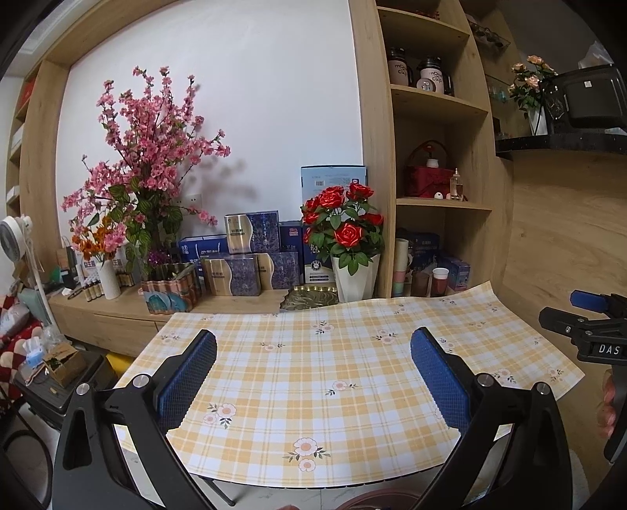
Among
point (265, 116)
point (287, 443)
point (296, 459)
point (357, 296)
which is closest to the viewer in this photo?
point (296, 459)

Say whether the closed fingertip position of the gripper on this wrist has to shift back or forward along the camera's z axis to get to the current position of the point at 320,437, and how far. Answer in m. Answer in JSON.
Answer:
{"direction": "forward", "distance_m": 0.208}

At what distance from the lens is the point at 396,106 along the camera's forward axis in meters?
0.75

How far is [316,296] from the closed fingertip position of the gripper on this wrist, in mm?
823

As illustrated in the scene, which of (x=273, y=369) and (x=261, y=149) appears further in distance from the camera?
(x=261, y=149)

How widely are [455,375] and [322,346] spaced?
1.831ft

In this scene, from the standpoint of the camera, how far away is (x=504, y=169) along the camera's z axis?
2.118 ft

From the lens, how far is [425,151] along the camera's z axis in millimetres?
902

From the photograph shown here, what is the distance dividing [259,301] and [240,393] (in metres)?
0.50

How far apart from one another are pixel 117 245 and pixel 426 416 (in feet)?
3.22

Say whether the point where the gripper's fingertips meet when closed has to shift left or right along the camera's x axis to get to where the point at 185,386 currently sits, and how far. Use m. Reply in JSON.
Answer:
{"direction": "left", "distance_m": 0.049}

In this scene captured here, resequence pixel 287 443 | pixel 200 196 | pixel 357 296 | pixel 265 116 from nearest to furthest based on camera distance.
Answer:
pixel 287 443, pixel 357 296, pixel 265 116, pixel 200 196

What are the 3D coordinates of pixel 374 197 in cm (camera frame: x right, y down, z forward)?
(23.4, -23.4, 85.6)

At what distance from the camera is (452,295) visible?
81.3 centimetres

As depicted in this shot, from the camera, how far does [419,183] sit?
88.9 cm

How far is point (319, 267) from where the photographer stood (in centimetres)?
104.8

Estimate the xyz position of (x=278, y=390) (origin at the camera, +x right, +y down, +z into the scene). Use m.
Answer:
(-0.070, 0.273, 0.454)

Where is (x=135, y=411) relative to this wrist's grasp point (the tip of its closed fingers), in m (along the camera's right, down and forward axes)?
(-0.056, 0.013, -0.081)

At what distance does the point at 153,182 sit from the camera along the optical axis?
2.579 feet

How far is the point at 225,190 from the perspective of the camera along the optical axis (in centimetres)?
105.0

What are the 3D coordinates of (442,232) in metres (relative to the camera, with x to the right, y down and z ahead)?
(0.644, -0.141, 1.064)

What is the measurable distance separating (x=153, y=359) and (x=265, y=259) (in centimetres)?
58.6

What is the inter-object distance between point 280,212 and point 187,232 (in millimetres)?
493

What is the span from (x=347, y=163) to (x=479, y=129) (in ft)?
1.98

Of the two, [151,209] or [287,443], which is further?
[151,209]

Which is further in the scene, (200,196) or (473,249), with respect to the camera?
(200,196)

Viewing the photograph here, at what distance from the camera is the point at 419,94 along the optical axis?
1.952 ft
